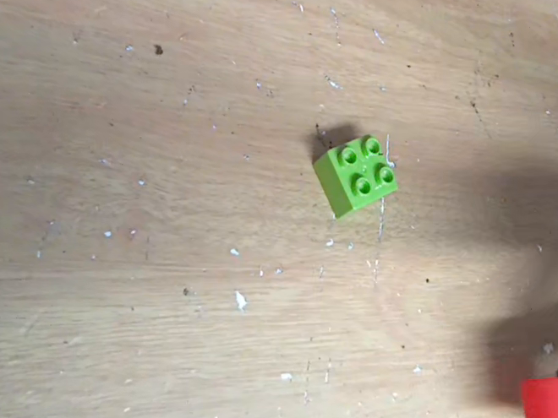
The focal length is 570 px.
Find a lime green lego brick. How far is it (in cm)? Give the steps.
Position in the image: (352, 169)
Opposite edges: (323, 189), (386, 160)
Size in pixels = √((386 − 323)² + (189 − 160)²) = 69 px
Actual size ≈ 3.6 cm
Distance from the camera = focal length × actual size / size in pixels = 570 × 3.6 / 69 = 29.7 cm
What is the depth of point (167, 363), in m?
0.241
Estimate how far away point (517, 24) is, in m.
0.440
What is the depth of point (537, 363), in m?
0.336
